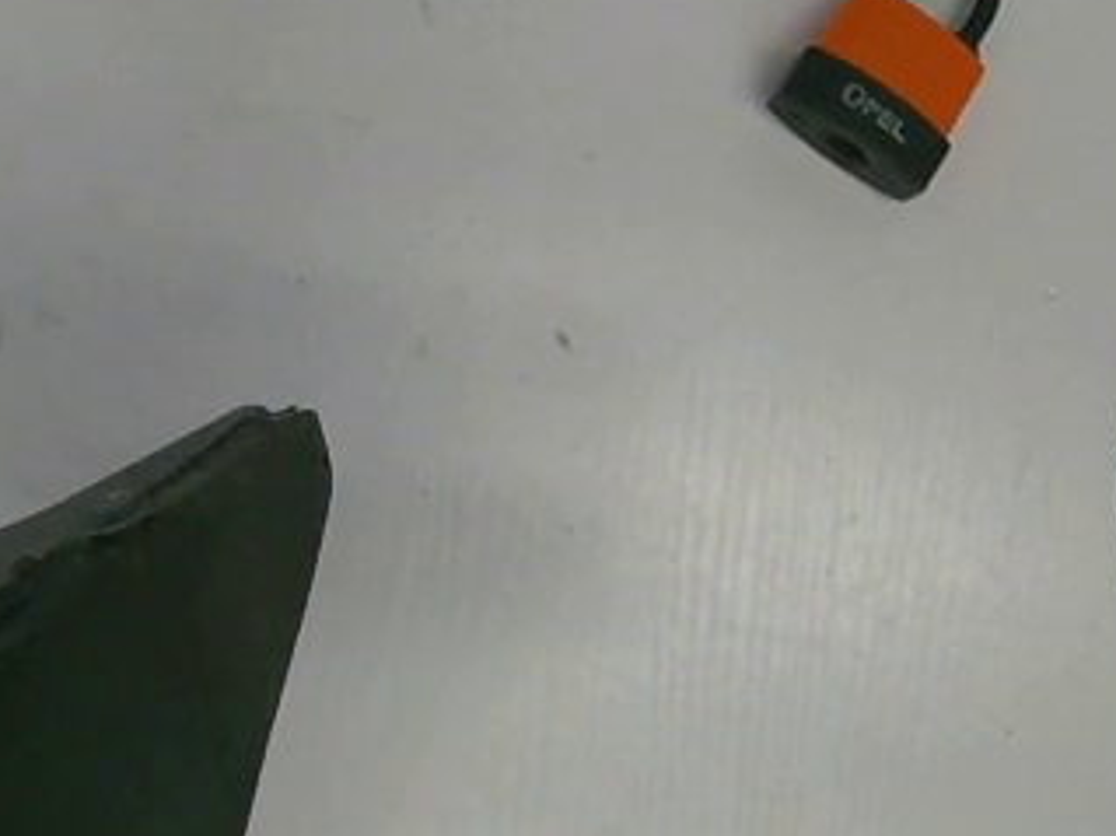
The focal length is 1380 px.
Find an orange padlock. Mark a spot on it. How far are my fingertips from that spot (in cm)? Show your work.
Where the fingertips would meet: pixel (716, 436), depth ≈ 14.9 cm
Orange padlock: pixel (879, 89), depth ≈ 34.9 cm
Ahead = object depth - fingertip depth = 34.9 - 14.9 = 20.0 cm
Right of the fingertips ≈ 4.2 cm
Down from the fingertips ≈ -6.4 cm
Total distance = sqrt(ahead^2 + right^2 + down^2) = sqrt(20.0^2 + 4.2^2 + (-6.4)^2) = 21.4 cm
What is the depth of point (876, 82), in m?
0.349
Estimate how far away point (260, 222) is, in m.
0.335
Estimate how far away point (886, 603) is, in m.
0.362
